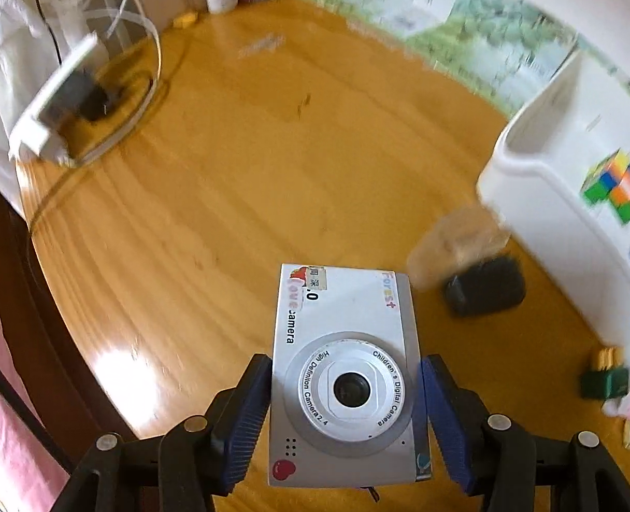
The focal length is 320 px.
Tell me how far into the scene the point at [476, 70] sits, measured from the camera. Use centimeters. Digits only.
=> 29.6
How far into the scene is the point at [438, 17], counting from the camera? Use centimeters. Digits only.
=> 33.1
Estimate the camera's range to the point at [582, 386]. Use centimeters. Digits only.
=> 19.0
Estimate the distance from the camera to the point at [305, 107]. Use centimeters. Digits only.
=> 27.0
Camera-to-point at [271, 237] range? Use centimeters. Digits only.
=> 23.0
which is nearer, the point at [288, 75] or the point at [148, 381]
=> point at [148, 381]
